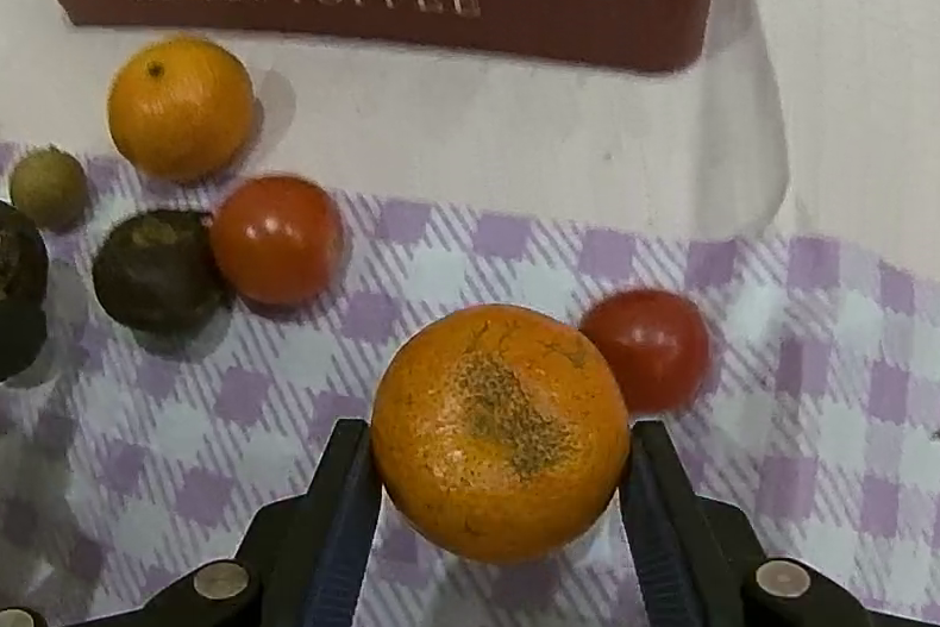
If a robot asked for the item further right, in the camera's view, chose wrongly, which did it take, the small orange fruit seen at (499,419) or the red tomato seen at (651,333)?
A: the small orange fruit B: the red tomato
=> A
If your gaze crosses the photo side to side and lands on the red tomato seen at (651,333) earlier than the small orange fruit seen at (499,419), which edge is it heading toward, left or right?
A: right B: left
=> B
